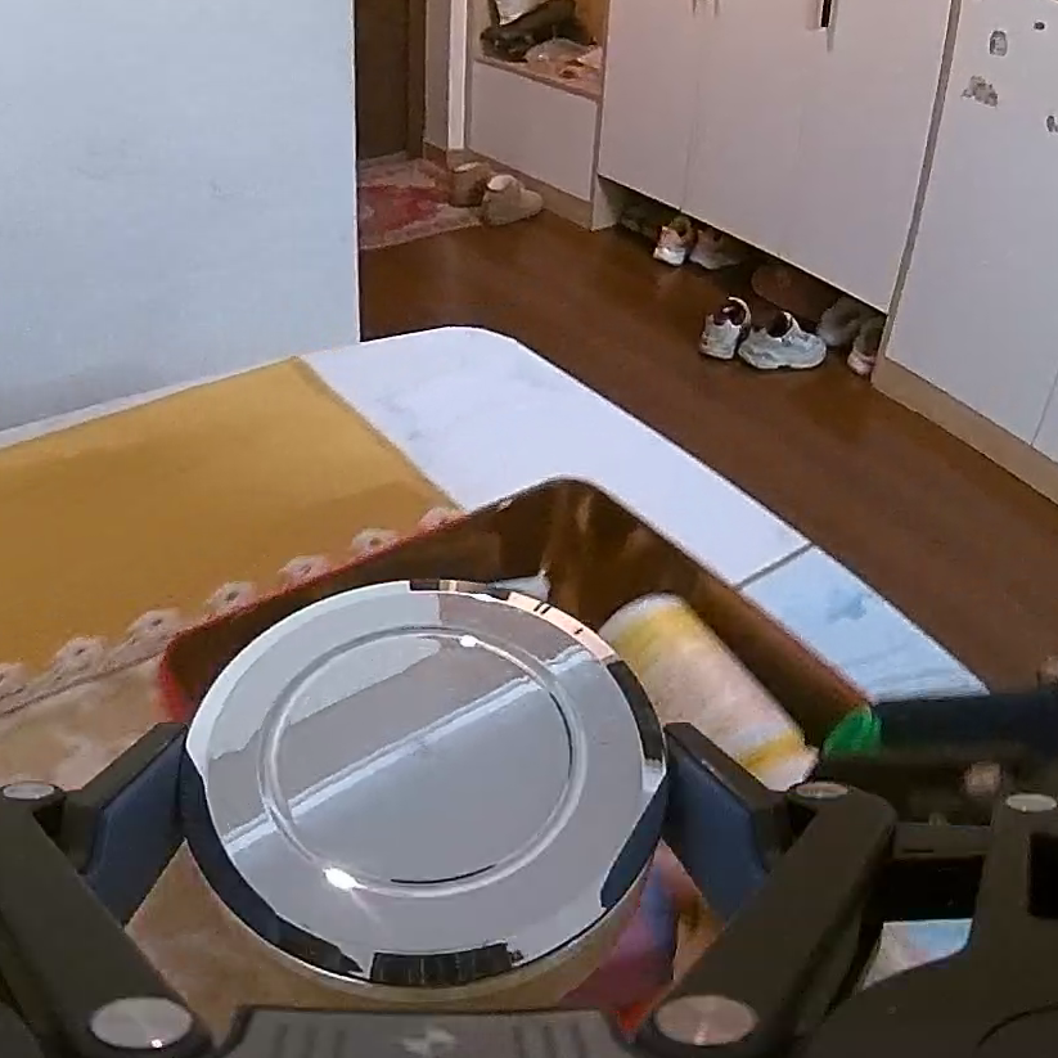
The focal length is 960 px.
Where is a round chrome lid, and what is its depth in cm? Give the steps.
Position in the image: (426, 782)
Endpoints: (181, 785), (662, 785)
Apparent size = 662 - 181 = 481 px
True size ~ 6.8 cm
Depth = focal length * true size / apparent size = 960 * 6.8 / 481 = 13.6 cm
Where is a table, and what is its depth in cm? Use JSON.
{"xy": [564, 413], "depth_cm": 52.7}
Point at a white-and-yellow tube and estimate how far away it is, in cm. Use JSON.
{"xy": [712, 689], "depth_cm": 29.9}
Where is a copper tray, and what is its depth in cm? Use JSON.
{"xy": [571, 512], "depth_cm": 37.3}
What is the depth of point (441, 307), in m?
2.289
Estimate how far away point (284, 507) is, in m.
0.451
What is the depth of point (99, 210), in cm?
111.0
